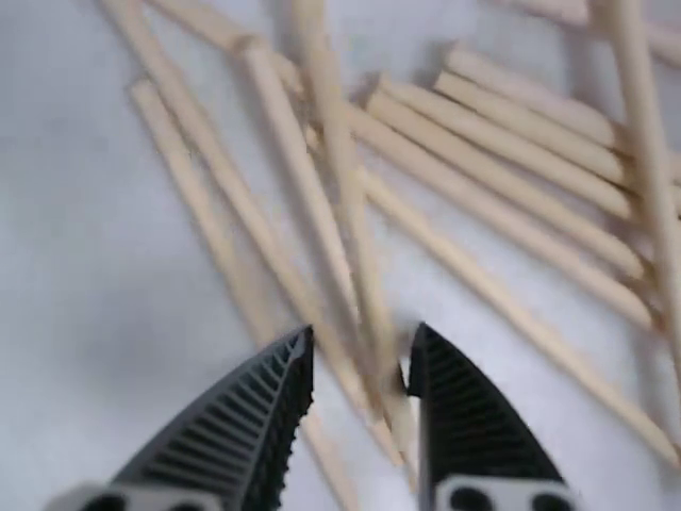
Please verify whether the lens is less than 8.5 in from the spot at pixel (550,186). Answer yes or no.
yes
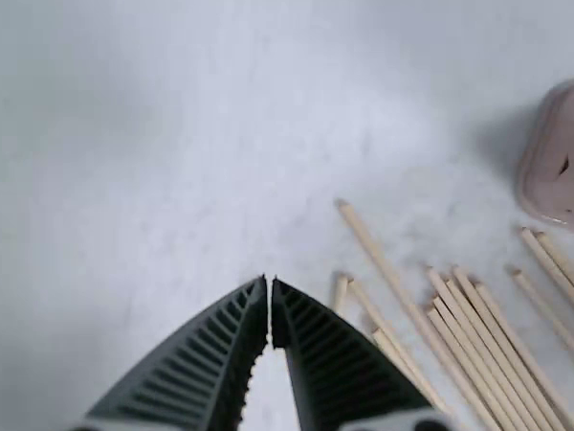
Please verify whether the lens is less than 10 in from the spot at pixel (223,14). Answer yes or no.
yes
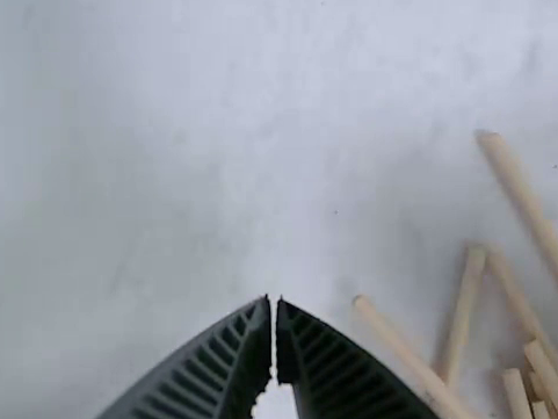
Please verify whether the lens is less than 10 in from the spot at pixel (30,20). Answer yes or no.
yes
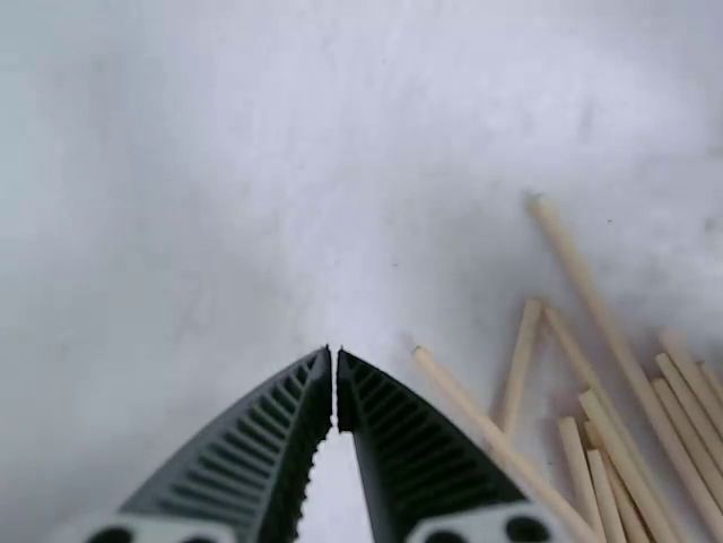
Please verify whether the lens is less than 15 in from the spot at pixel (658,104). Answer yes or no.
yes
